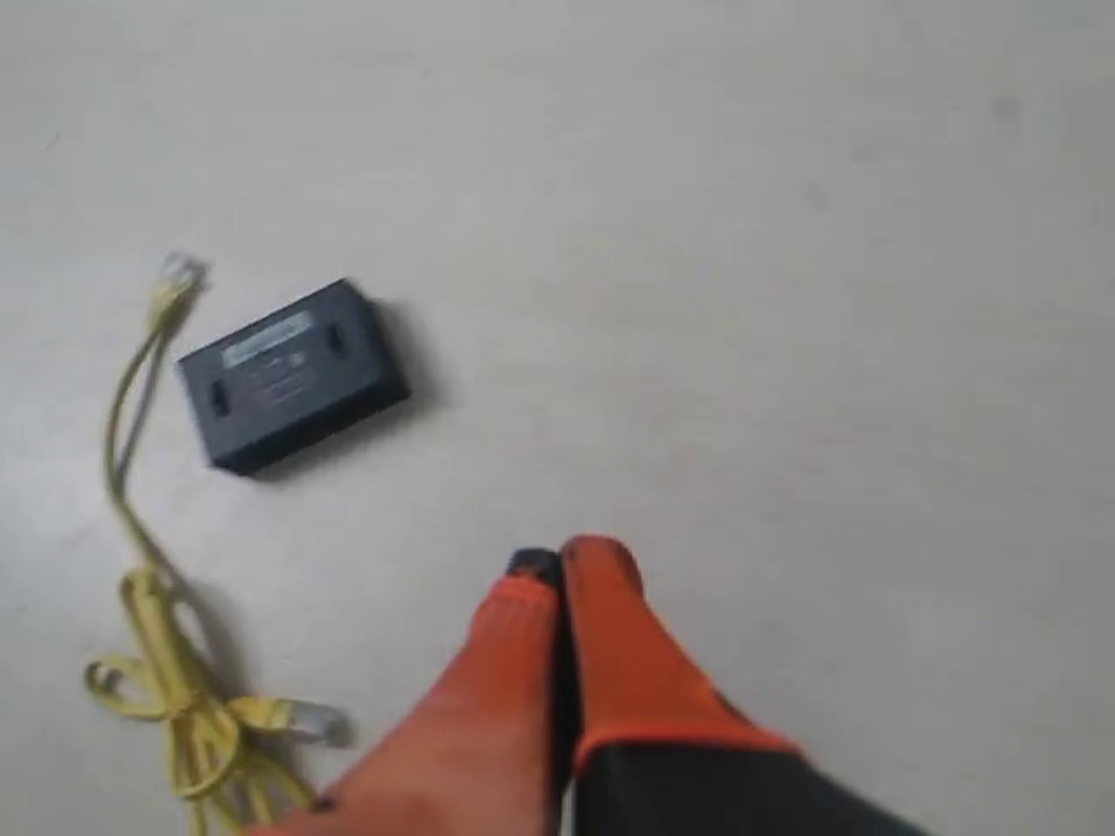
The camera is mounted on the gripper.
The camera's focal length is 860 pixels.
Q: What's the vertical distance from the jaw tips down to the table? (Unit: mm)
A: Approximately 196 mm
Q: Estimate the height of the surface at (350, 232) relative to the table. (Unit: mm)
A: Approximately 0 mm
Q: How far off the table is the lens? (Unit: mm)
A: Approximately 318 mm
